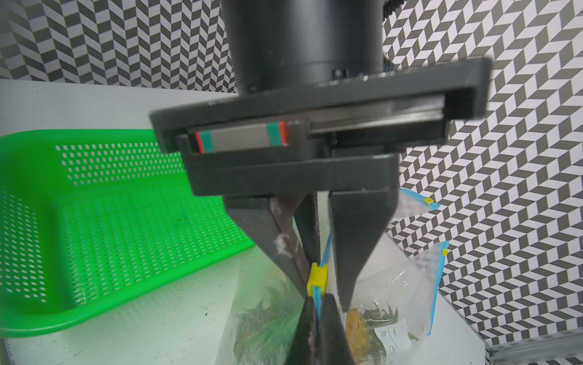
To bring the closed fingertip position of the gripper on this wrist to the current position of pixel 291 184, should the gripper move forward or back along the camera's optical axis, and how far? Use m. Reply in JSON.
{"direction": "back", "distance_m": 0.026}

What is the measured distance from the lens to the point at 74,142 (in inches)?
12.07

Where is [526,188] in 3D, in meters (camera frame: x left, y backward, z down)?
(-0.496, -0.449, -0.002)

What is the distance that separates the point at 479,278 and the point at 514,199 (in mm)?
216

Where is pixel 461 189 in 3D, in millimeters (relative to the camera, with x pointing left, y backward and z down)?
(-408, -521, 1)

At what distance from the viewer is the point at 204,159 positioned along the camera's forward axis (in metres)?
0.07

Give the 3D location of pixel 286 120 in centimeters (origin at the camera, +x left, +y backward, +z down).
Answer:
(0.4, -6.2, -1.9)

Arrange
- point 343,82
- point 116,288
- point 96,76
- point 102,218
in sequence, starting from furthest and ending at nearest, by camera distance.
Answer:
point 96,76 → point 102,218 → point 116,288 → point 343,82

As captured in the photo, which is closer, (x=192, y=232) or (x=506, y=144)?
(x=192, y=232)

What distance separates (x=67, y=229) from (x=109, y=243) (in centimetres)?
5.8

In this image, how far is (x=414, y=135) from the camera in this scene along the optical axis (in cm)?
6.3

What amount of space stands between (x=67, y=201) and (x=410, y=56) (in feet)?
2.47

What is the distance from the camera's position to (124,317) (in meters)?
0.28

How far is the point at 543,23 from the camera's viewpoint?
37.4 centimetres

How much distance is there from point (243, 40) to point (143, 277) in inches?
14.60

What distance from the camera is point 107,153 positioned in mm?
340

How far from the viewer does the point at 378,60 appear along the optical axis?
0.232ft

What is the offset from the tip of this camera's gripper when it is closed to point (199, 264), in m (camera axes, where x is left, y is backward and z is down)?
(0.150, -0.193, 0.049)

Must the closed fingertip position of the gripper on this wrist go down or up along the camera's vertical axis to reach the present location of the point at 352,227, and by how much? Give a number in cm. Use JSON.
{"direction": "up", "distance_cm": 3.7}

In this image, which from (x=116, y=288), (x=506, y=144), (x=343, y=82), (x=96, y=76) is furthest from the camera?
(x=96, y=76)

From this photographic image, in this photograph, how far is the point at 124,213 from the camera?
0.36 meters

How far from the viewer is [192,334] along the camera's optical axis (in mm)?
297

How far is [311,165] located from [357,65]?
0.109 ft

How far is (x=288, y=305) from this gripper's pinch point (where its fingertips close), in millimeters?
255

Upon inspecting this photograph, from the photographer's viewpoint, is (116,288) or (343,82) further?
(116,288)

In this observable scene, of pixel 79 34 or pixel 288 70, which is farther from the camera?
pixel 79 34

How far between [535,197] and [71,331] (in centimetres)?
82.6
